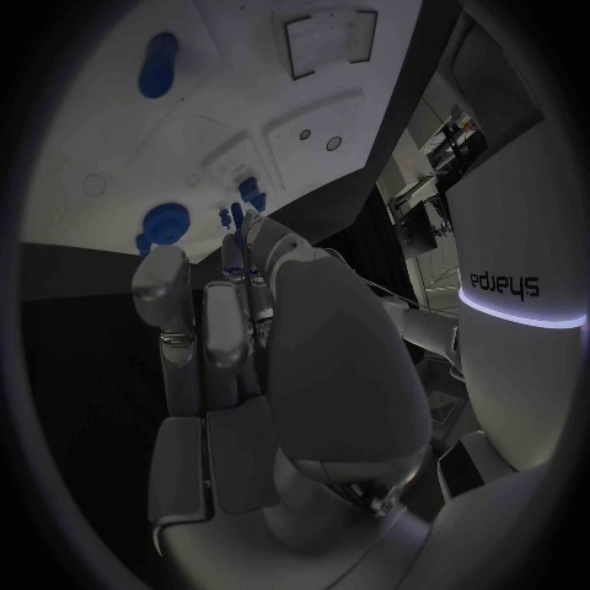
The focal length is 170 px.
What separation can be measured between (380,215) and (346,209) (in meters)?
0.99

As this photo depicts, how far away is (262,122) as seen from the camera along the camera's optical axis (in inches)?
4.72

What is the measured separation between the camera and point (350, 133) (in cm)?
16.9

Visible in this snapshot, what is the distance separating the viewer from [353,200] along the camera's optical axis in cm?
39.2

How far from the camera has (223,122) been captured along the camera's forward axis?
0.343 feet

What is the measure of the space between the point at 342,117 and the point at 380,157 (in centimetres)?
15.8

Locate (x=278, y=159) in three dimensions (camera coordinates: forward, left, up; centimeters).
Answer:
(17.1, 1.3, 12.7)

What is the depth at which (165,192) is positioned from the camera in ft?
0.43

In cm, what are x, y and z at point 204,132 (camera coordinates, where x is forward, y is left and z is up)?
(10.3, 7.2, 11.0)

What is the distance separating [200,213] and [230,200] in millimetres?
43

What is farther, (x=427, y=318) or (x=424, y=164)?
(x=424, y=164)

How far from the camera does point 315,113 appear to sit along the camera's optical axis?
0.13m

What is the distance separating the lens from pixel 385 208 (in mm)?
1173

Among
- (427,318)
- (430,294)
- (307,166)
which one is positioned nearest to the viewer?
(307,166)

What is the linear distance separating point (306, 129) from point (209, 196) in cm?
12.8

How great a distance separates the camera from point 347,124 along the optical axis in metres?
0.15

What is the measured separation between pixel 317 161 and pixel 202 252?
0.24 m

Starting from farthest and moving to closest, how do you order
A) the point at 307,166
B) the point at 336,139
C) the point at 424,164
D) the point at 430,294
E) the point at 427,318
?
the point at 430,294 → the point at 424,164 → the point at 427,318 → the point at 307,166 → the point at 336,139

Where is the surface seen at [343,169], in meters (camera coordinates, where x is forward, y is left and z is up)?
(0.244, -0.091, 0.171)

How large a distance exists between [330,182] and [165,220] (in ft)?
0.87

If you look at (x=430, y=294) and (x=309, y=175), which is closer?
(x=309, y=175)

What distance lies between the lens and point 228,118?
103mm

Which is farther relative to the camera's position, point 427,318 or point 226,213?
point 427,318
